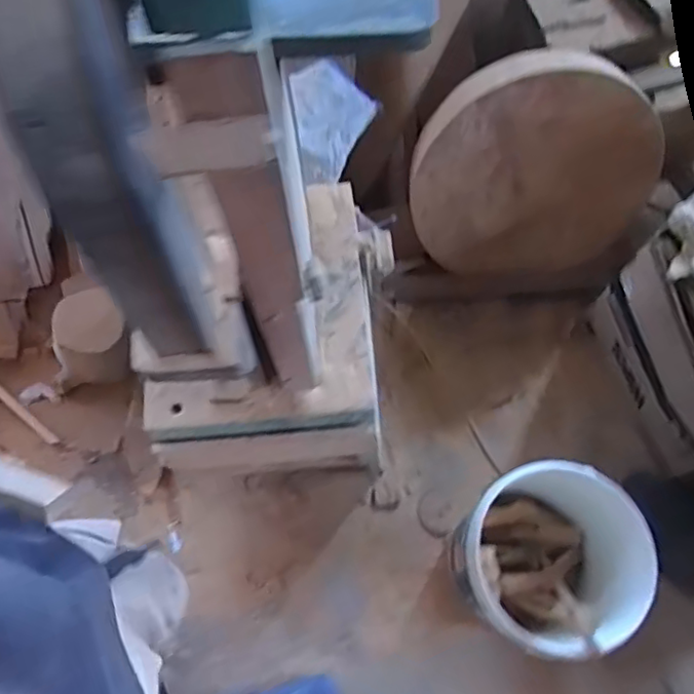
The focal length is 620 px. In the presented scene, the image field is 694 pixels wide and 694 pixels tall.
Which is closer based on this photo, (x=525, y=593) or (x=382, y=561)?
(x=525, y=593)

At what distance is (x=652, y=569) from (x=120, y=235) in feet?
3.324

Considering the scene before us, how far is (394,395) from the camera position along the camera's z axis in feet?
4.849

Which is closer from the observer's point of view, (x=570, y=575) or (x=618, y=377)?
(x=570, y=575)

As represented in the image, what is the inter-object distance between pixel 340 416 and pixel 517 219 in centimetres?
72.7

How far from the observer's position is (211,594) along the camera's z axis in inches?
51.83

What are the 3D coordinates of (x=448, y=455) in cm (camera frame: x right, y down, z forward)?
(23.3, 24.9, 142.6)

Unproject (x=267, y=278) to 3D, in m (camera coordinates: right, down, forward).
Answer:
(-0.067, -0.058, 0.524)

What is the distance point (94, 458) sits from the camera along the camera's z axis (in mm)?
1393

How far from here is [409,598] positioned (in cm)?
130.0

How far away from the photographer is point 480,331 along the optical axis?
5.017ft

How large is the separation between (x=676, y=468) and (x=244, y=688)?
3.254 ft

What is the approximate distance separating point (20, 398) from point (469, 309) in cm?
107.9

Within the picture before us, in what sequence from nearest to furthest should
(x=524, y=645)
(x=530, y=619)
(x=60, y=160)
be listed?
1. (x=60, y=160)
2. (x=524, y=645)
3. (x=530, y=619)

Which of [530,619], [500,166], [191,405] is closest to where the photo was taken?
[191,405]

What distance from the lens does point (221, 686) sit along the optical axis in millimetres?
1245

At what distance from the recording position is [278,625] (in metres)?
1.297

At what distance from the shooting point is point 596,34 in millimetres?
1254

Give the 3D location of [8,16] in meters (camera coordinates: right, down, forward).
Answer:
(-0.141, -0.137, 0.258)

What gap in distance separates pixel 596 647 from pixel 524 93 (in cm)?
98.8

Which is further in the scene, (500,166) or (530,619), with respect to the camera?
(500,166)

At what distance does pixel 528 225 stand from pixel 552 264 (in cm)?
12.1

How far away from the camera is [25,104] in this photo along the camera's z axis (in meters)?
0.268
